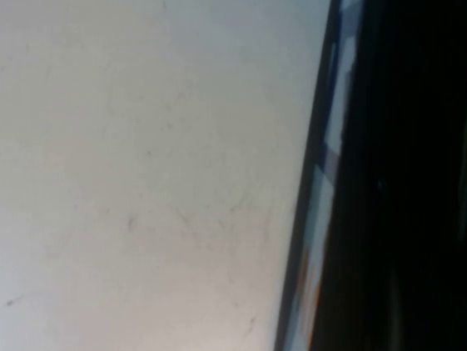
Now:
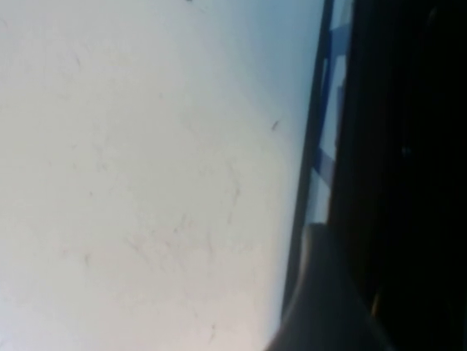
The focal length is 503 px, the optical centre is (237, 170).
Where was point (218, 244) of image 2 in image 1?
[275, 232]
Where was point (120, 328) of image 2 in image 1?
[151, 304]
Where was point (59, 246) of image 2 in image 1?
[103, 203]
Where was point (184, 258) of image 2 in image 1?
[236, 240]
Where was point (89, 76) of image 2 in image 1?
[173, 23]
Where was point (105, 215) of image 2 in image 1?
[159, 179]
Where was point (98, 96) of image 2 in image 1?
[178, 47]
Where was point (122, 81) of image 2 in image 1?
[208, 35]
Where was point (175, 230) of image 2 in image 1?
[232, 208]
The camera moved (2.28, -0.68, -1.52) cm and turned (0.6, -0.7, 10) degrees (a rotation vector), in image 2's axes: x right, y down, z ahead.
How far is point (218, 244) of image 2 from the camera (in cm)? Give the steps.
Match in image 1: (275, 232)
Lens distortion: small
Without the rotation = (275, 232) rotated by (-0.6, 0.7, -10) degrees = (292, 229)
Disparity in x = 292 - 218 = 74 px
Pixels from centre = 292 - 237 = 55 px
Depth = (focal length × move right - pixels from centre × move ahead) / disparity = (503 × 2.28 - 55 × (-1.52)) / 74 = (1146.84 - (-83.6)) / 74 = 1230.44 / 74 = 16.6 cm
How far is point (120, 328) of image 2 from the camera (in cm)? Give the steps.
Match in image 1: (151, 304)
Lens distortion: small
Without the rotation = (151, 304) rotated by (-0.6, 0.7, -10) degrees = (182, 322)
Disparity in x = 182 - 120 = 62 px
Pixels from centre = 182 - 237 = -55 px
Depth = (focal length × move right - pixels from centre × move ahead) / disparity = (503 × 2.28 - (-55) × (-1.52)) / 62 = (1146.84 - 83.6) / 62 = 1063.24 / 62 = 17.1 cm
